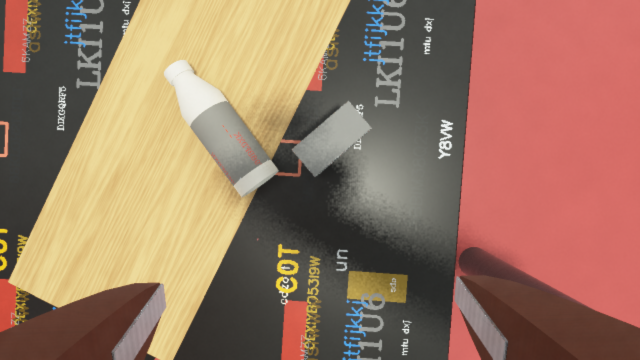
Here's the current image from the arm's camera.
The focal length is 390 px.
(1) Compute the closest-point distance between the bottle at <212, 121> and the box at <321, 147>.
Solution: about 1.2 inches
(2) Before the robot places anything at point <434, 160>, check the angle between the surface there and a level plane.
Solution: about 0 deg
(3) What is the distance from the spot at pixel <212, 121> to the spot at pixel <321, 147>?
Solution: about 5.1 inches
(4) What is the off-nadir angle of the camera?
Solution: about 2 deg
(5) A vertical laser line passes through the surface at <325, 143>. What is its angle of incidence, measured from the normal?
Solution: about 0 deg
